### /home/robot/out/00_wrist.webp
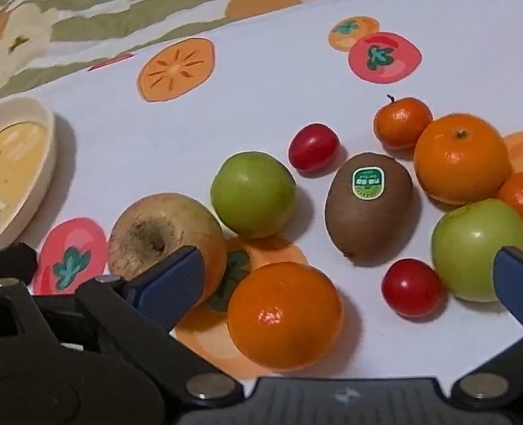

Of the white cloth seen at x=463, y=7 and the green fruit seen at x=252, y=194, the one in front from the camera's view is the green fruit.
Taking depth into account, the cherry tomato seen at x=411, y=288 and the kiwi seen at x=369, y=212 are 4.8 cm apart.
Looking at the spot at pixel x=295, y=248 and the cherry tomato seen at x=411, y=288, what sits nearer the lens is the cherry tomato seen at x=411, y=288.
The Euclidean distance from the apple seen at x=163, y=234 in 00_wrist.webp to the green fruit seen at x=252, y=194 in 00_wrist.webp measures 5.7 cm.
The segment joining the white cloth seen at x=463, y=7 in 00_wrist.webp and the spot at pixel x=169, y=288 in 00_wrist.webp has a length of 37.2 cm.
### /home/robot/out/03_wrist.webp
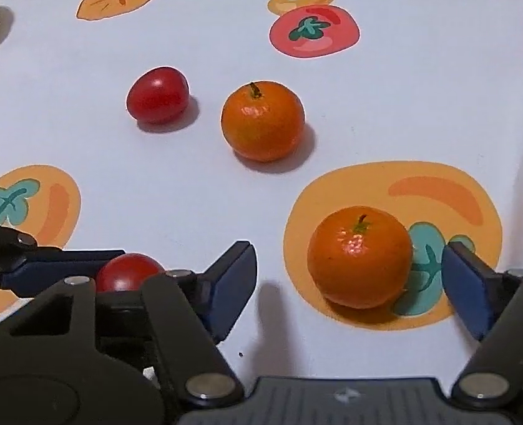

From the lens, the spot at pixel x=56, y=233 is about 21.6 cm away.
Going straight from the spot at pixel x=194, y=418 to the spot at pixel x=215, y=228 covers 15.0 cm.
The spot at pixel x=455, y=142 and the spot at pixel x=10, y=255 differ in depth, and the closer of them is the spot at pixel x=10, y=255.
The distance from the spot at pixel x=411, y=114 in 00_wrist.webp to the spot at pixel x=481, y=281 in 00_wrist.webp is 12.1 cm.
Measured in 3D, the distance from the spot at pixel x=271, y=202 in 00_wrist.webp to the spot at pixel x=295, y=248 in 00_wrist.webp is 3.9 cm.
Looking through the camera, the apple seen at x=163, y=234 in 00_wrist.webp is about 26.0 cm away.
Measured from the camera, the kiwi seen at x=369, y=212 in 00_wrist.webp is 25.4 cm away.
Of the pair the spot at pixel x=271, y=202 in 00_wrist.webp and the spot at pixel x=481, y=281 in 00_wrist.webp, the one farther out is the spot at pixel x=271, y=202 in 00_wrist.webp.
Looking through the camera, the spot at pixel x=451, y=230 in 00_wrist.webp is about 22.3 cm away.
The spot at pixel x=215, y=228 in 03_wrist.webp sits 20.3 cm from the camera.
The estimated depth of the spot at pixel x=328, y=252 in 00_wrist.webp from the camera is 28.6 cm.
